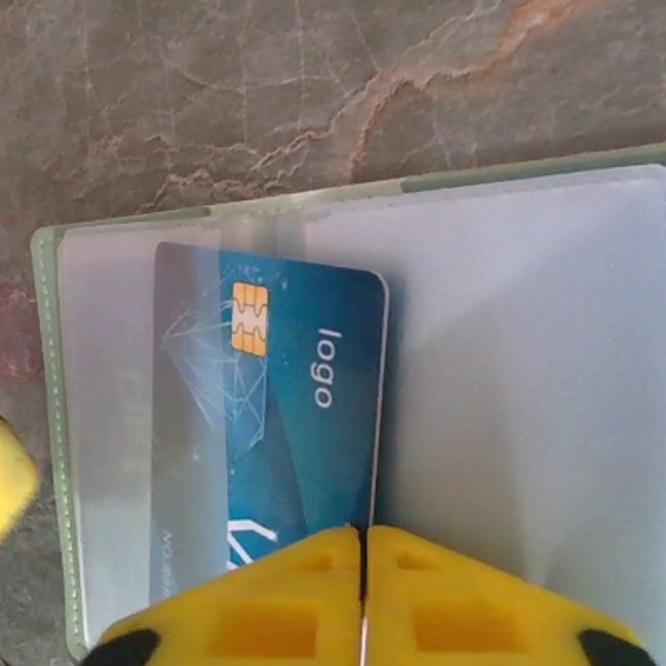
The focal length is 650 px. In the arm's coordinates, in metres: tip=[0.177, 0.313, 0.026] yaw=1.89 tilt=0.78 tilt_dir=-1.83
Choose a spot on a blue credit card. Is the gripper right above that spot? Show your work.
Blue credit card: at (302, 404)
Spot straight below the gripper: (415, 536)
Gap right in the image ≈ -0.012 m
Gap up in the image ≈ 0.021 m
Image right, in the arm's axes = (cos(yaw), sin(yaw)) = (cos(1.89), sin(1.89)) = (-0.314, 0.949)
Image up, in the arm's axes = (-sin(yaw), cos(yaw)) = (-0.949, -0.314)
Move = gap right * image right + gap up * image up = -0.012 * (-0.314, 0.949) + 0.021 * (-0.949, -0.314) = (-0.016, -0.018) m
New position = tip + move = (0.177, 0.313) + (-0.016, -0.018) = (0.161, 0.295) m
Length of the move = sqrt((-0.016)^2 + (-0.018)^2) = 0.024 m
Lined up (within 0.02 m)? 0.024 >= 0.02, so no
